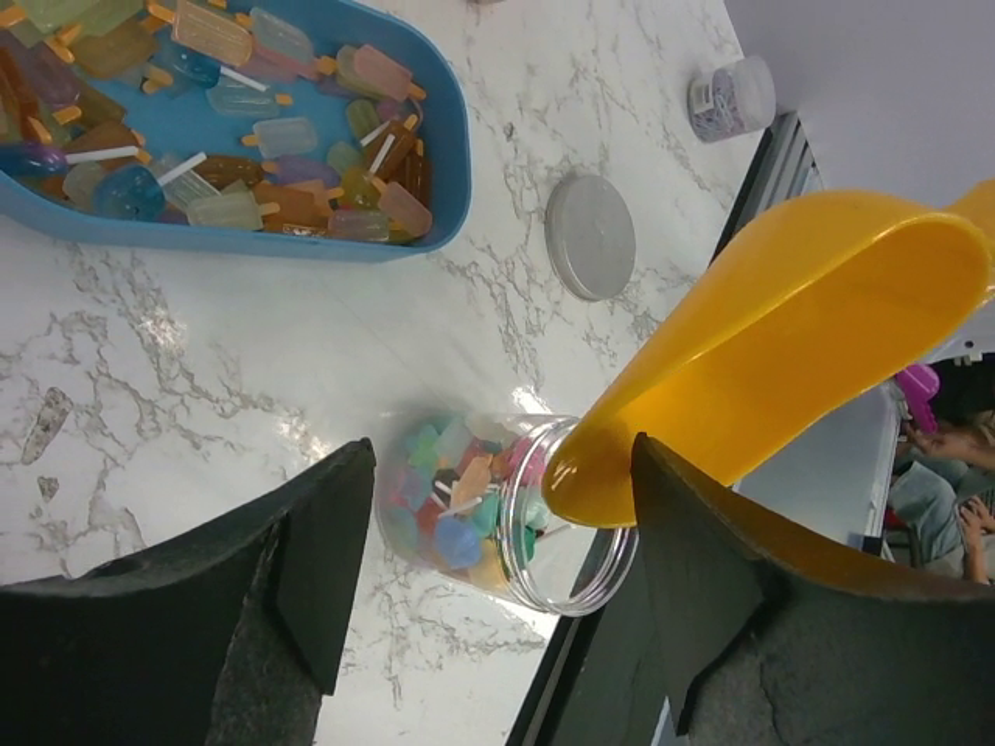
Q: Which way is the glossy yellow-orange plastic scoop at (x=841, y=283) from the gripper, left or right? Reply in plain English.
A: To line up with the glossy yellow-orange plastic scoop at (x=841, y=283), the gripper must shift right.
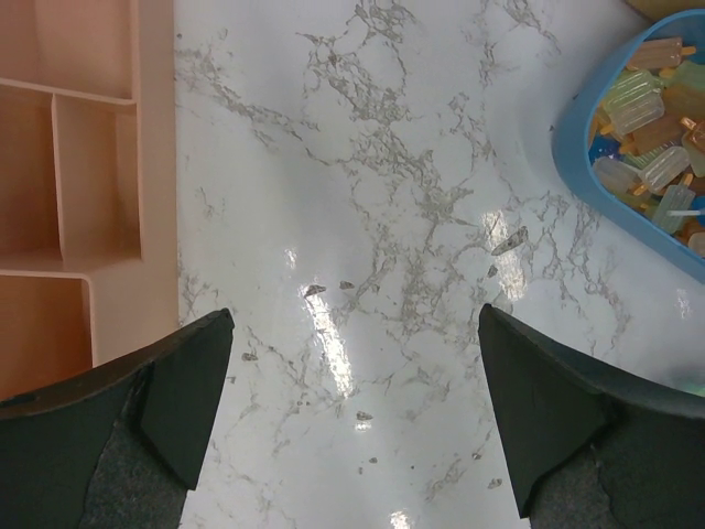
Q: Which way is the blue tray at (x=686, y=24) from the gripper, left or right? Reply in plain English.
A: To line up with the blue tray at (x=686, y=24), the gripper must shift right.
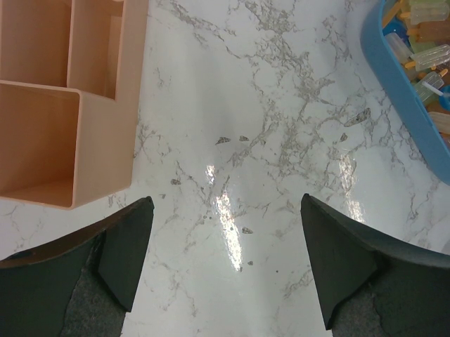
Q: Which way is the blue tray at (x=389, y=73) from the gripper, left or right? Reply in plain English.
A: To line up with the blue tray at (x=389, y=73), the gripper must shift right.
